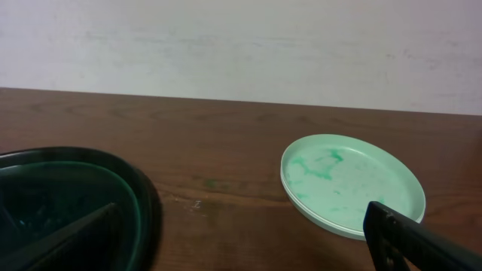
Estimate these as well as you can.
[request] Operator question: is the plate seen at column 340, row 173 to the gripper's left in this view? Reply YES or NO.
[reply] NO
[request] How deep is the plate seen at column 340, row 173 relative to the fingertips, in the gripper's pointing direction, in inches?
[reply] approx. 9.3 in
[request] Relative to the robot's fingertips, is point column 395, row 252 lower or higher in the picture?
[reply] lower
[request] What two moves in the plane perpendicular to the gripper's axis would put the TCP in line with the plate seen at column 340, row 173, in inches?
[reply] right by 5.9 in; down by 5.3 in
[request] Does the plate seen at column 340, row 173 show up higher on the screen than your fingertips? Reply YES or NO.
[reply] YES
